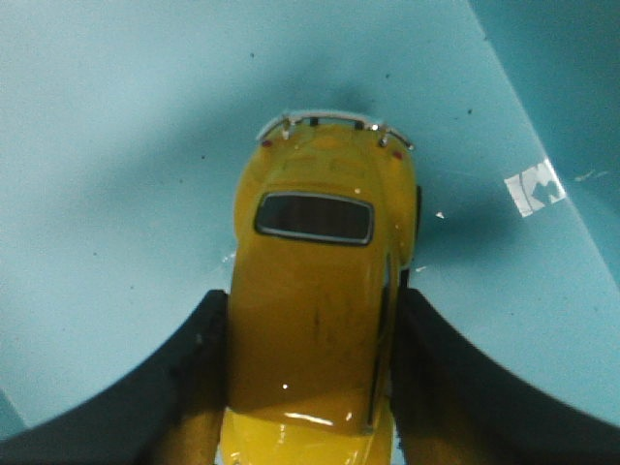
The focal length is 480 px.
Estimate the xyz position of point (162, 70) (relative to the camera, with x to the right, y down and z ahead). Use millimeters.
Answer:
(-49, -47, 158)

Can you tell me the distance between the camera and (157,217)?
166 mm

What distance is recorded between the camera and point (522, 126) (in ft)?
0.495

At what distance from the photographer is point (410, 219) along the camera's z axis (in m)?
0.125

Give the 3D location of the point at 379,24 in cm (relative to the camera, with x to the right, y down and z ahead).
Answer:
(2.1, -5.9, 14.9)

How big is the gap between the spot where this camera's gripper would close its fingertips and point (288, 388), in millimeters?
47

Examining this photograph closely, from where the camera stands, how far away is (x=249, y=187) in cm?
12.5

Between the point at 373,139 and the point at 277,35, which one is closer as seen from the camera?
the point at 373,139

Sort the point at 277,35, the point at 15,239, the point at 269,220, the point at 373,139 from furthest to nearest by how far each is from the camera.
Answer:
the point at 15,239
the point at 277,35
the point at 373,139
the point at 269,220

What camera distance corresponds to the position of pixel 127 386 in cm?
7.5

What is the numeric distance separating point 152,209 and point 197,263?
0.080 ft

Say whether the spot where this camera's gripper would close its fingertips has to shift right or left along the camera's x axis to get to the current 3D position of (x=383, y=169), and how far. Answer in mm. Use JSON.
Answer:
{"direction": "right", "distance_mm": 19}

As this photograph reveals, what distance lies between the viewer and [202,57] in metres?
0.156

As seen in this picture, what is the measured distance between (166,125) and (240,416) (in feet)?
0.397

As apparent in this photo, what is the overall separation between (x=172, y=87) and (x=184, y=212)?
42 millimetres

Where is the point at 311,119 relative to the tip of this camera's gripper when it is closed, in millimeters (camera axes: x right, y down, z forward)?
(1, -59, 18)

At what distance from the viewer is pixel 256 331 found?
10.1 centimetres

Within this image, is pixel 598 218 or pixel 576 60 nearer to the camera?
pixel 576 60

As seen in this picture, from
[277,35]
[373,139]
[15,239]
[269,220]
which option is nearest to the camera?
[269,220]

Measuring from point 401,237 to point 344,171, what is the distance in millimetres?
23

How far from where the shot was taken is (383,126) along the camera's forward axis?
0.457 feet

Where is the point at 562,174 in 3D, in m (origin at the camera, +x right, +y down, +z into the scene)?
(0.079, -0.012, 0.151)

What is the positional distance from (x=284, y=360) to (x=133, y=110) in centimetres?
11.5

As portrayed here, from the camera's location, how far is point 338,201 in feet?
0.359

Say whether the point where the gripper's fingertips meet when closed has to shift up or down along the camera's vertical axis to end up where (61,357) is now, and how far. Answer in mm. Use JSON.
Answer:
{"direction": "down", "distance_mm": 21}

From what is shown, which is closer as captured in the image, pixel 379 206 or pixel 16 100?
pixel 379 206

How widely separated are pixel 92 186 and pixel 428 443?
147 mm
